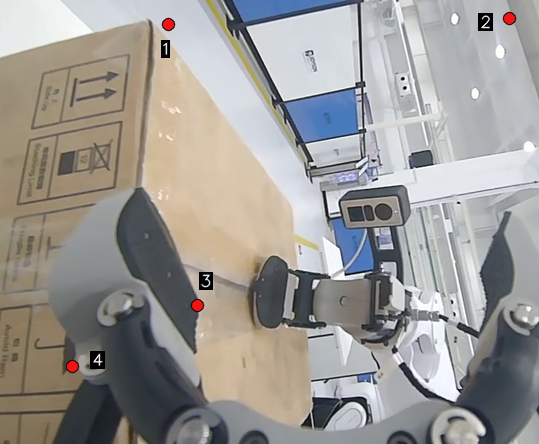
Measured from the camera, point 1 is 185 cm away.
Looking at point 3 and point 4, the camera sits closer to point 3.
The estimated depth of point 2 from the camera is 516 cm.
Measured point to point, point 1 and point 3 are 209 cm apart.
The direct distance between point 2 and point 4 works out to 737 cm.
